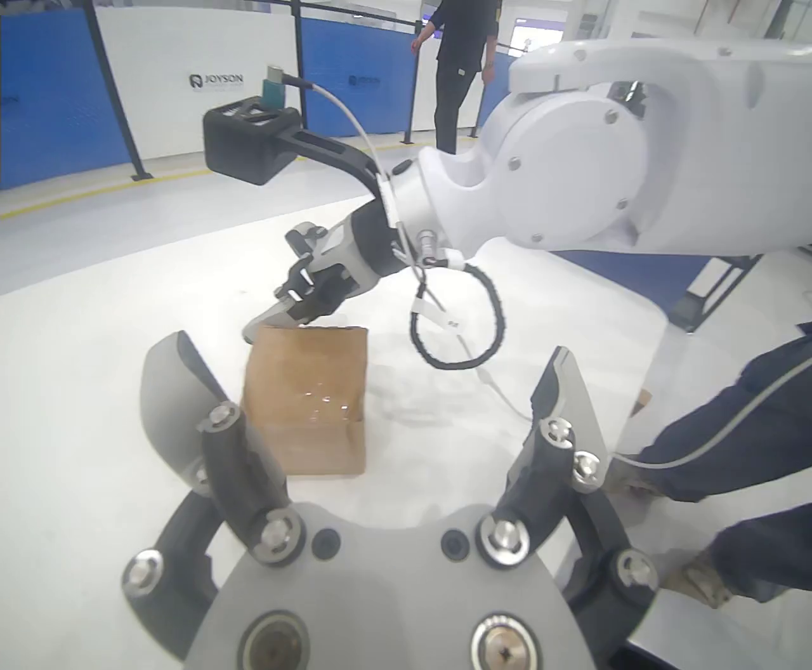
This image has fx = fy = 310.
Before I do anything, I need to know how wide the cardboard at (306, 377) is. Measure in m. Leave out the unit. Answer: 0.072
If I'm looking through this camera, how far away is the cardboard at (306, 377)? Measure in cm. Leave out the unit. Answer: 19.1
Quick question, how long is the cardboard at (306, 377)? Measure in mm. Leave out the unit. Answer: 106
